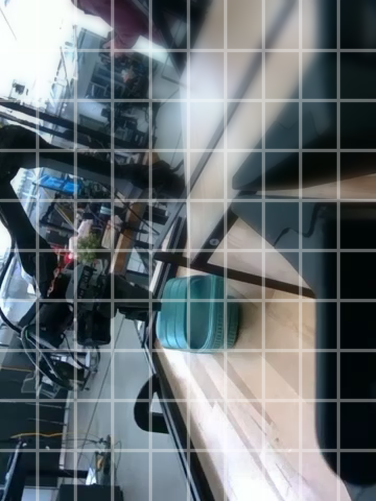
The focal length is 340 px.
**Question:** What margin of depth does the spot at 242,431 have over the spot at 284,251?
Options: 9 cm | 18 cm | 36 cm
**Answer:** 36 cm

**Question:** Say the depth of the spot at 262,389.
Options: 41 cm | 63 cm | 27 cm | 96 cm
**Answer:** 41 cm

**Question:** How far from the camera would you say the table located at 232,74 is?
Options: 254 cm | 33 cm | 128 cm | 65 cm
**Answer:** 33 cm

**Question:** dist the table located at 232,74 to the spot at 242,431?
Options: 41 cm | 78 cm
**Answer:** 41 cm

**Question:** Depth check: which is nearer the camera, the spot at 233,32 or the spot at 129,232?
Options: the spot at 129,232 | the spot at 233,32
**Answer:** the spot at 233,32

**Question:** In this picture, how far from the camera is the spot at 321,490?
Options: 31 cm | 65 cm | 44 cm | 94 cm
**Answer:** 31 cm

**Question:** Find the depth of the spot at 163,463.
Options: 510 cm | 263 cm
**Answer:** 263 cm

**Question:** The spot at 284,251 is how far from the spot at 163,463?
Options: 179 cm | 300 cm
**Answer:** 300 cm

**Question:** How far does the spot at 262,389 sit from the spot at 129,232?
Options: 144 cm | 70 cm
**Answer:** 144 cm

